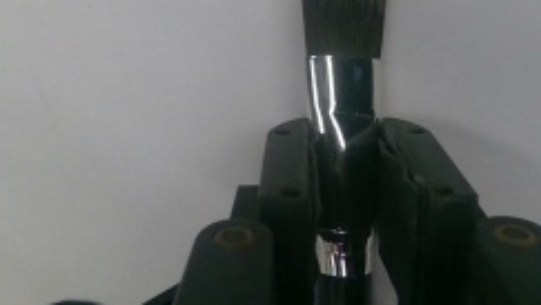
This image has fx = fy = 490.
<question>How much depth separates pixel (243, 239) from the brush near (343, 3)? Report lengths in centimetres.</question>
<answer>2.3 centimeters</answer>
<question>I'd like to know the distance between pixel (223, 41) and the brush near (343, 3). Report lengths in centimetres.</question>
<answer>3.3 centimeters</answer>
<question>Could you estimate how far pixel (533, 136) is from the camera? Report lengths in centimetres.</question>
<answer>10.9 centimeters</answer>
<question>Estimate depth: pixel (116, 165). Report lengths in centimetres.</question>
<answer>11.7 centimeters</answer>
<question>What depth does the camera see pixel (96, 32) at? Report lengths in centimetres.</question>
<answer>11.4 centimeters</answer>
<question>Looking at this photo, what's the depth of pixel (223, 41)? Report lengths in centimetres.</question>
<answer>11.2 centimeters</answer>
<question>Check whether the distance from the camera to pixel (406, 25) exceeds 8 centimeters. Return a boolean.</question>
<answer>True</answer>
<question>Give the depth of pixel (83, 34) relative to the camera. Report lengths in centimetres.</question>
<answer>11.5 centimeters</answer>
